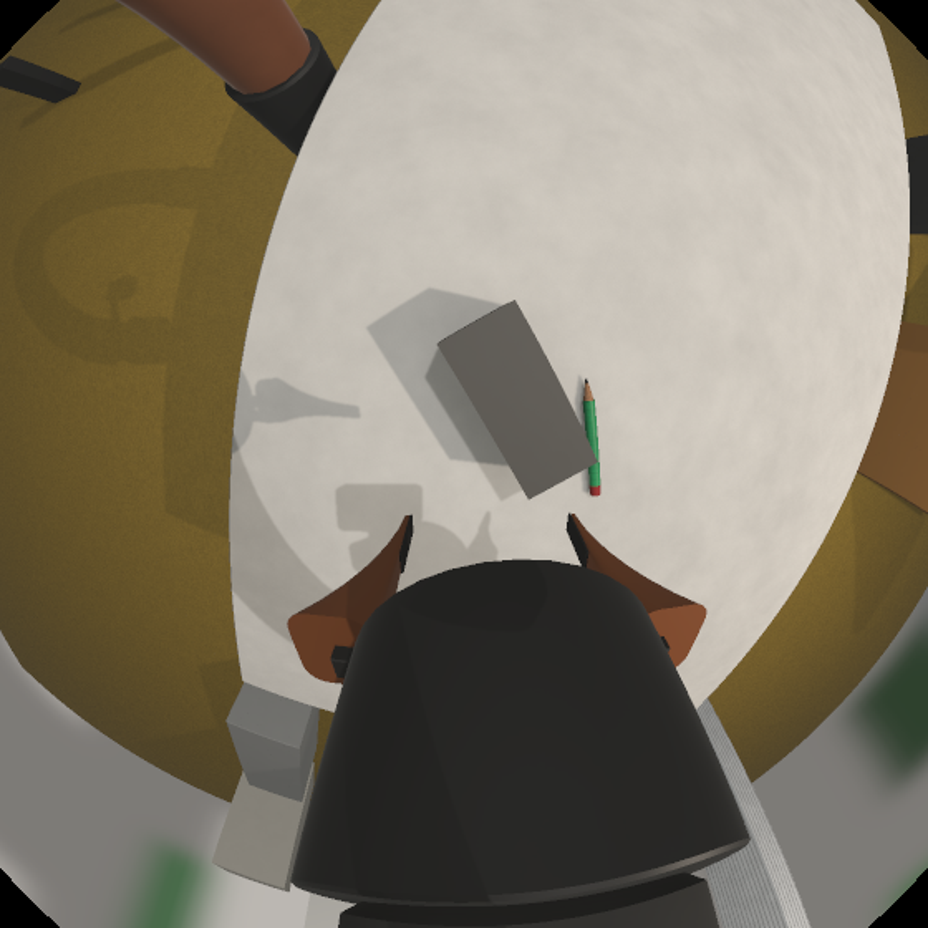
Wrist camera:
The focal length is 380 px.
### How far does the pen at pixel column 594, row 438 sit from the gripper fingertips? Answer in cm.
I estimate 15.7 cm.

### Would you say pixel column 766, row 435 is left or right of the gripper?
Confirmed: right.

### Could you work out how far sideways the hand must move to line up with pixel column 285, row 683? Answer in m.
For pixel column 285, row 683: 0.249 m to the left.

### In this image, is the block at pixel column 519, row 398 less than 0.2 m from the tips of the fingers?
Yes.

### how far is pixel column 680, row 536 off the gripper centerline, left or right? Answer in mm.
About 202 mm to the right, I think.

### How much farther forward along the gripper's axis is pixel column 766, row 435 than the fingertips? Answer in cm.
About 14.3 cm along the axis.

